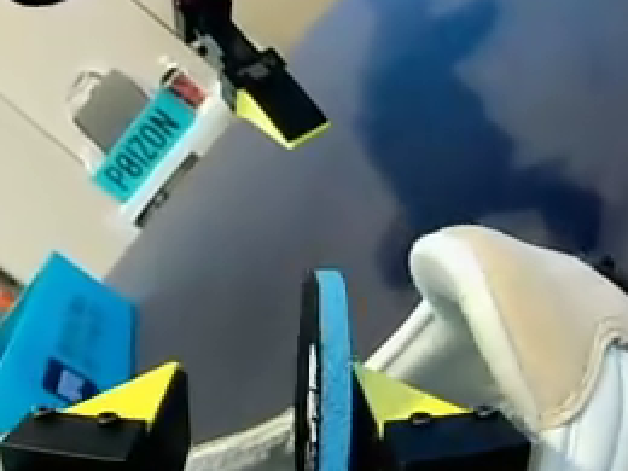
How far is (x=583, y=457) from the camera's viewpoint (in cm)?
8.2

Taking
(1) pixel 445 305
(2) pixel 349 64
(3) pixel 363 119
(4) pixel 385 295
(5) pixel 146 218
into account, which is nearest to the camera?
(1) pixel 445 305

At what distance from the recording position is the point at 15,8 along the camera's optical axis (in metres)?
1.79

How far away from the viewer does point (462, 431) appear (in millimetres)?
84

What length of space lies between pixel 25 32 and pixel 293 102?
2.23 m

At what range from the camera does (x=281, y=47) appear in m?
2.04

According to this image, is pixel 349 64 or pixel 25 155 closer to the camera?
pixel 349 64

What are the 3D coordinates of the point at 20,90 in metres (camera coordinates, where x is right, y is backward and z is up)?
(-1.331, -1.978, 0.635)

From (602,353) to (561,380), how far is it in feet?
0.04

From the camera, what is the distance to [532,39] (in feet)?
1.11

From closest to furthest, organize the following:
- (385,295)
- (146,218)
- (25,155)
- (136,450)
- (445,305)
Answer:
(136,450)
(445,305)
(385,295)
(146,218)
(25,155)

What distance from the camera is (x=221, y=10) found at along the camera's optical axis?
21.6cm

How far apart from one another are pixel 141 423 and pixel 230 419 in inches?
11.08

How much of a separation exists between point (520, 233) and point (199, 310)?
1.141 feet

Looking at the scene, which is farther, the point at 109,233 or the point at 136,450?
the point at 109,233

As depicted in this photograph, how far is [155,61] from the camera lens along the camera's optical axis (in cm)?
202.6

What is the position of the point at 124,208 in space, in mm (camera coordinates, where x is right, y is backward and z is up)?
(-657, -1690, 84)

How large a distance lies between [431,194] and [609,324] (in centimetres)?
24.5

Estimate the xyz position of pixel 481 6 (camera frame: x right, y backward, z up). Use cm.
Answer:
(16.3, -43.0, 21.1)

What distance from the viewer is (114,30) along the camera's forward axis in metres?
1.94

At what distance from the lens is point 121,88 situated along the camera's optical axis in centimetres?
163.8

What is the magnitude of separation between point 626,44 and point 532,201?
0.12 metres

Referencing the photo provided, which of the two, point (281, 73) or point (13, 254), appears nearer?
point (281, 73)
